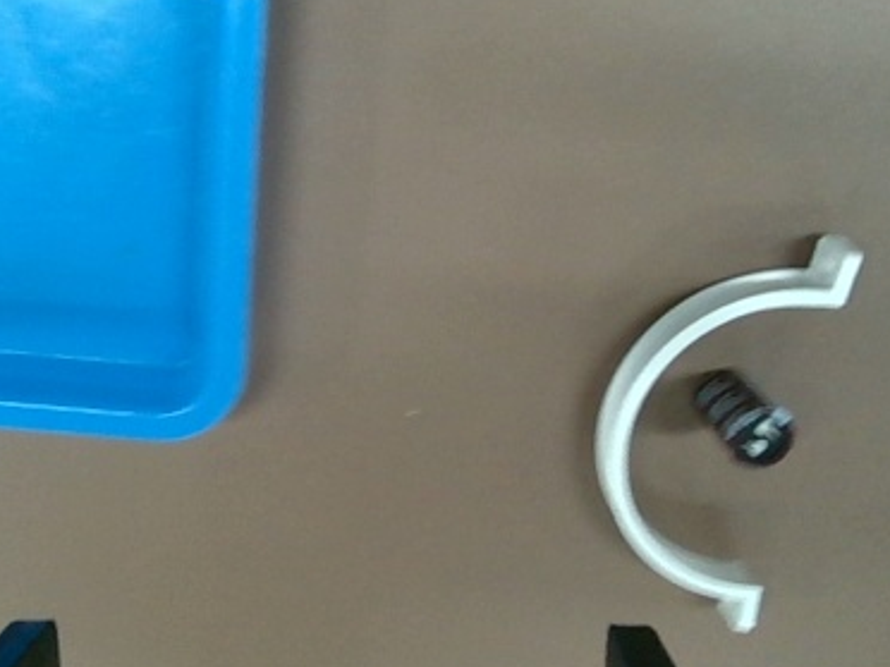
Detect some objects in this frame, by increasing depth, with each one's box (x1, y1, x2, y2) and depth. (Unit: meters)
- small black cylindrical part: [694, 371, 794, 466]; 0.395 m
- white curved plastic part: [596, 234, 864, 634]; 0.400 m

